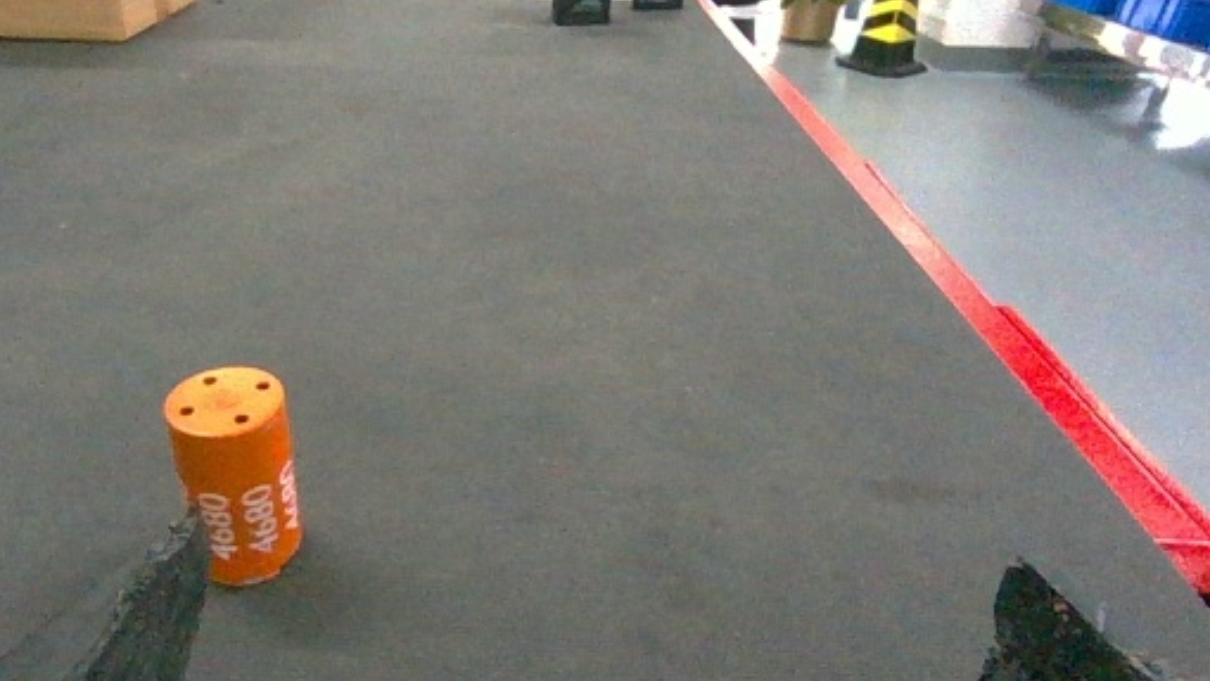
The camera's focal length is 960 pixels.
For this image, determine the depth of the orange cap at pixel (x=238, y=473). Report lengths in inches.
13.9
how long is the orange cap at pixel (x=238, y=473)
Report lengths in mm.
88
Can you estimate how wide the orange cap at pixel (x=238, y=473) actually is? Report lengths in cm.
4.1
